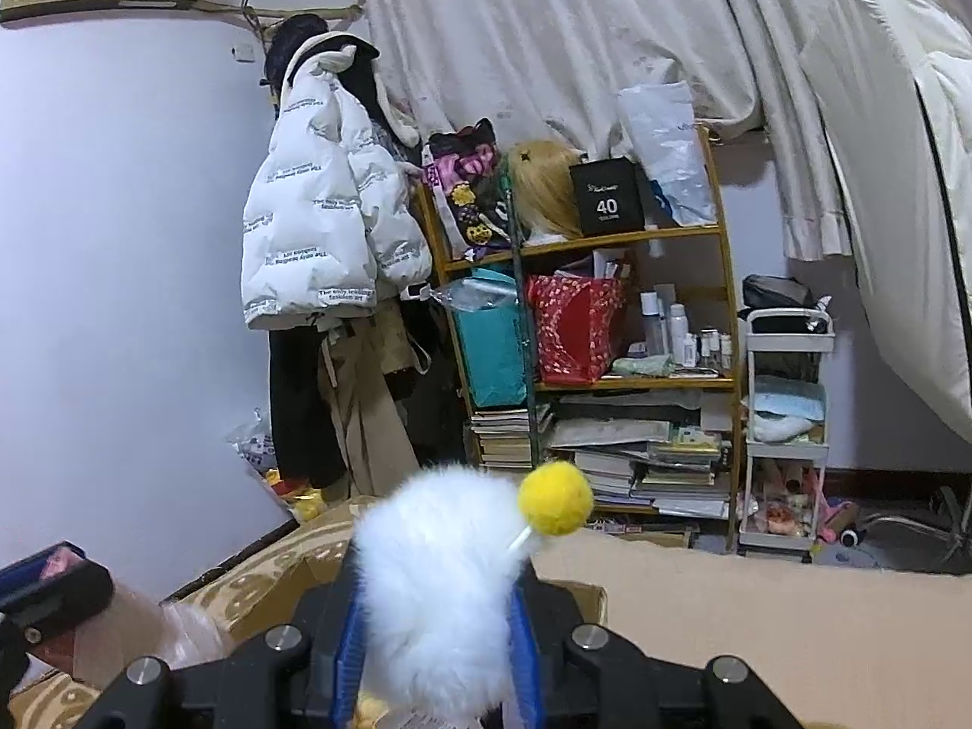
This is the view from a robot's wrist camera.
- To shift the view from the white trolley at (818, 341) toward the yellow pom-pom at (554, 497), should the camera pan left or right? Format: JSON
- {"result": "left"}
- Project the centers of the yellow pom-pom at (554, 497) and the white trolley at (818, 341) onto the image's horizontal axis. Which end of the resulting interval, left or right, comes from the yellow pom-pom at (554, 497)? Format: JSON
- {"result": "left"}
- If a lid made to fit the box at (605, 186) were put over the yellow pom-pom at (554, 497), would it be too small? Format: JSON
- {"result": "no"}
